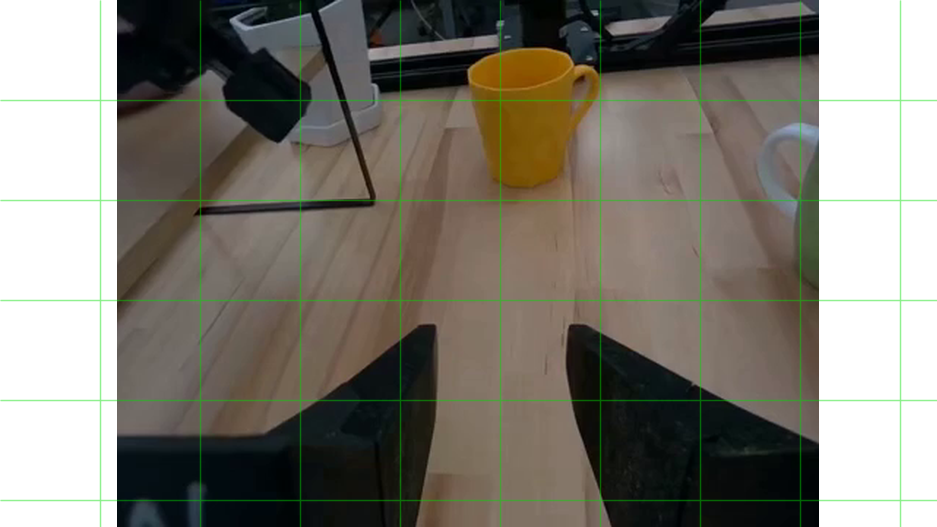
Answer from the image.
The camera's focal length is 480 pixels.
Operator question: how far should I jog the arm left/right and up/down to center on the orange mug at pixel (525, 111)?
3.6 centimeters right and 4.4 centimeters up should do it.
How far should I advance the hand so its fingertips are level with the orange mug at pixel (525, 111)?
30.1 centimeters more.
